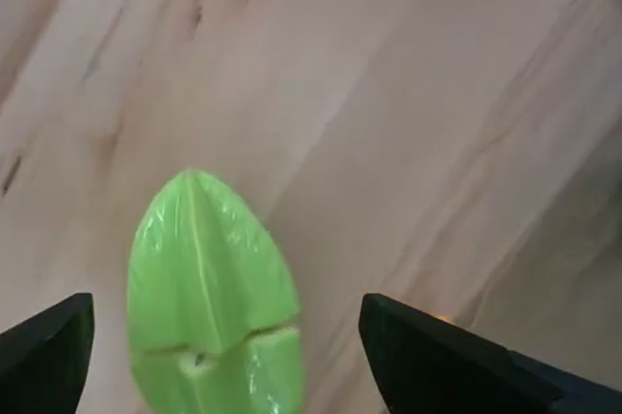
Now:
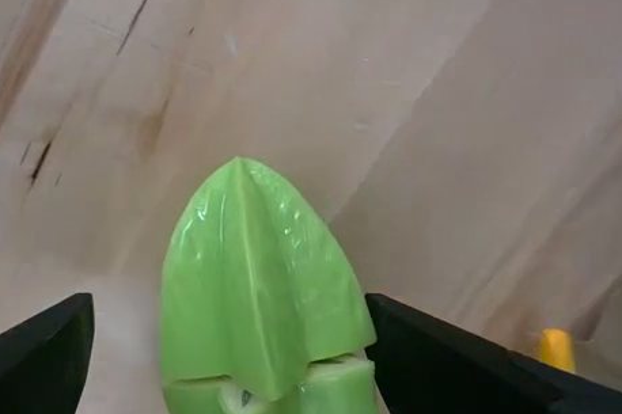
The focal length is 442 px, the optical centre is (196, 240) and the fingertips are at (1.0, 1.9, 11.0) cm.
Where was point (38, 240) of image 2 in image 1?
[10, 239]
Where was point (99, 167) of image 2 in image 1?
[64, 177]
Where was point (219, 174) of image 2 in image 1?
[173, 183]
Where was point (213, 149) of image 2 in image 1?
[163, 160]
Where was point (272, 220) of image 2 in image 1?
[216, 218]
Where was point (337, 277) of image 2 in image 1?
[268, 261]
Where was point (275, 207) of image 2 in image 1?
[218, 207]
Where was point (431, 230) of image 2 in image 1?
[344, 229]
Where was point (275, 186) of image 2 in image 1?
[218, 191]
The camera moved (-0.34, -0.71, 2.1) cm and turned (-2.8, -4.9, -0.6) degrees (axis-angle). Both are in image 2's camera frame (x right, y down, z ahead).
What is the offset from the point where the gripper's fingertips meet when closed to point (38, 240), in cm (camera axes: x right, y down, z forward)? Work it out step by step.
In image 1: (10, 239)
Lens distortion: small
With the camera's turn undone = (10, 239) rotated by (2.8, 4.9, 0.6) degrees = (53, 216)
Disparity in y = 216 - 240 = -24 px
Pixels from centre = 216 - 240 = -24 px
Depth = (focal length * move down - pixels from centre * move ahead) / disparity = (442 * (-0.71) - (-24) * 2.1) / (-24) = (-313.82 - (-50.4)) / (-24) = -263.42 / (-24) = 11.0 cm
Right of the camera = (x - centre x) * depth / focal length = (38 - 196) * 11.0 / 442 = -3.9 cm
Down from the camera = (y - centre y) * depth / focal length = (240 - 240) * 11.0 / 442 = 0.0 cm
From the fingertips = (right, down, depth) - fingertips = (-3.9, 0.0, 11.0) - (1.0, 1.9, 11.0) = (-4.9, -1.9, 0.0) cm
Would the fingertips close on that exact spot? maybe
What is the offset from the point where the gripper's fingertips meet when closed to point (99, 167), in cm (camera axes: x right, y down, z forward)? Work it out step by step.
In image 1: (64, 177)
Lens distortion: small
With the camera's turn undone = (64, 177) rotated by (2.8, 4.9, 0.6) degrees = (104, 155)
Disparity in y = 155 - 167 = -12 px
Pixels from centre = 155 - 240 = -85 px
Depth = (focal length * move down - pixels from centre * move ahead) / disparity = (442 * (-0.71) - (-85) * 2.1) / (-12) = (-313.82 - (-178.5)) / (-12) = -135.32 / (-12) = 11.3 cm
Right of the camera = (x - centre x) * depth / focal length = (99 - 196) * 11.3 / 442 = -2.5 cm
Down from the camera = (y - centre y) * depth / focal length = (167 - 240) * 11.3 / 442 = -1.9 cm
From the fingertips = (right, down, depth) - fingertips = (-2.5, -1.9, 11.3) - (1.0, 1.9, 11.0) = (-3.5, -3.8, 0.3) cm
Would the fingertips close on that exact spot? no
